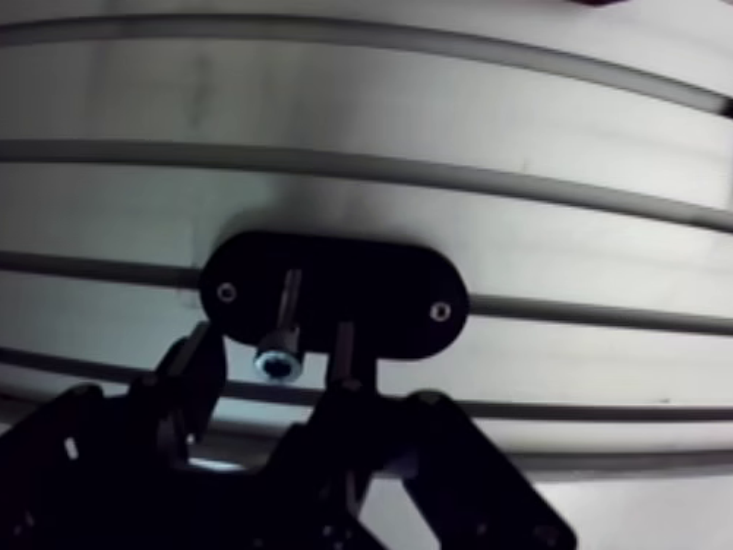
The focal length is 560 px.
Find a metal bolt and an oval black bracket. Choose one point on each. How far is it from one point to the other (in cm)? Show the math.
Metal bolt: pixel (439, 307), depth ≈ 21.2 cm
Oval black bracket: pixel (385, 287), depth ≈ 21.0 cm
Gap across the image ≈ 2.2 cm
Depth gap = 21.2 - 21.0 = 0.2 cm
Distance = √(gap across the image² + depth gap²) = √(2.2² + 0.2²) = 2.2 cm
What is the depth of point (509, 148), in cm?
20.3
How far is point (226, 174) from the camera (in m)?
0.204
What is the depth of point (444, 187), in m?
0.210
